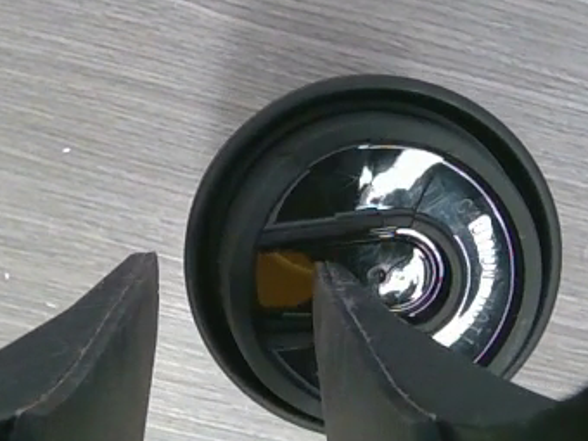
How far is it from the fingertips to the lid at (467, 272)? Reply in plain English. Answer: The gap is 55 mm.
